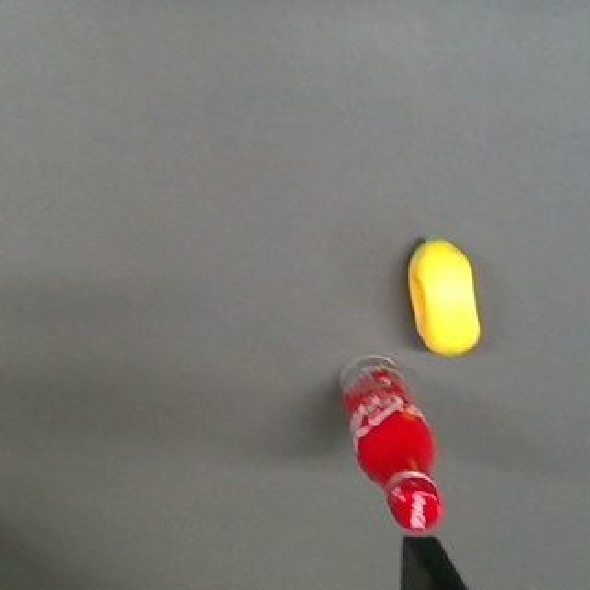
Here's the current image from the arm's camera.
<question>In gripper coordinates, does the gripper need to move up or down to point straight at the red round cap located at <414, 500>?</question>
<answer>Down.</answer>
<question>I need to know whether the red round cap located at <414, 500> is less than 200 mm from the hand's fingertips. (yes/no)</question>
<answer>No.</answer>
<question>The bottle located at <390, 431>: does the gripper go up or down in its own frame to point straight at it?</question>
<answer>Down.</answer>
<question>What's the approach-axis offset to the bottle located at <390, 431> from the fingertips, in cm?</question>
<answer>28.5 cm.</answer>
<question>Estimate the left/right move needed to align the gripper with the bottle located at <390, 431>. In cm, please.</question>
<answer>10.9 cm right.</answer>
